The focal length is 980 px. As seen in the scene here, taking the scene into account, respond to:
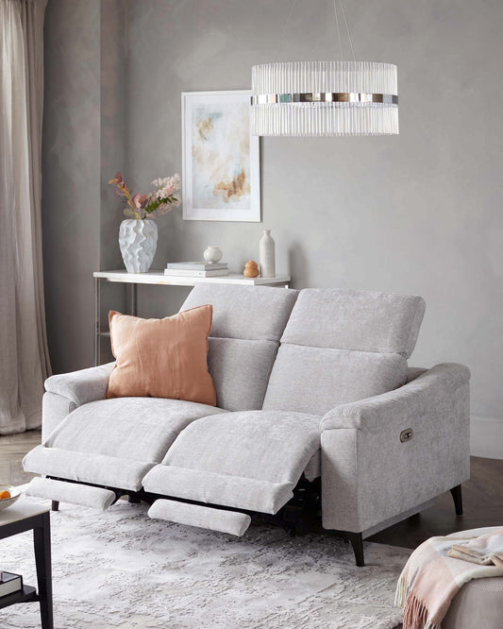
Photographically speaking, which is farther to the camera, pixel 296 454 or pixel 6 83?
pixel 6 83

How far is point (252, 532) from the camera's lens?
412 cm

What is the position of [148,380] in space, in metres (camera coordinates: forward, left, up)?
(4.55, 0.48, -0.31)

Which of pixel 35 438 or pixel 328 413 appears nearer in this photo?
pixel 328 413

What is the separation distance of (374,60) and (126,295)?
2.25m

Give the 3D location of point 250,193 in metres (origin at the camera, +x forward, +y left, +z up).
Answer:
(6.07, 0.01, 0.75)

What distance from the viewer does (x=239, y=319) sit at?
4.70 m

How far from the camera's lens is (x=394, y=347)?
425 cm

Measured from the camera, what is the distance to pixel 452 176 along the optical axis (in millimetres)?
5414

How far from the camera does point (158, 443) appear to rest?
404 centimetres

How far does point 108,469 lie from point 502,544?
1789 mm

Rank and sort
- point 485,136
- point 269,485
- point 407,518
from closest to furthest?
point 269,485, point 407,518, point 485,136

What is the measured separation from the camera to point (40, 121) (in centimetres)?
629

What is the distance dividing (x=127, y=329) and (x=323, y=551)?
1462mm

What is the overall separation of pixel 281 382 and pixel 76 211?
8.40 feet

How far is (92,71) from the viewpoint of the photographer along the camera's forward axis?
628 centimetres

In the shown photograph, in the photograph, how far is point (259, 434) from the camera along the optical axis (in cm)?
385

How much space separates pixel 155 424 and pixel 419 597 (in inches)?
64.7

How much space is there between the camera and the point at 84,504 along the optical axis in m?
4.01

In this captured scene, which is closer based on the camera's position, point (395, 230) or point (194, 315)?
point (194, 315)

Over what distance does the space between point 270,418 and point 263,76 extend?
53.8 inches

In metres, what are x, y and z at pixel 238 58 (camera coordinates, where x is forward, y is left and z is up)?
(6.04, 0.08, 1.58)

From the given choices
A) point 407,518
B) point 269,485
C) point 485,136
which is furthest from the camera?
point 485,136
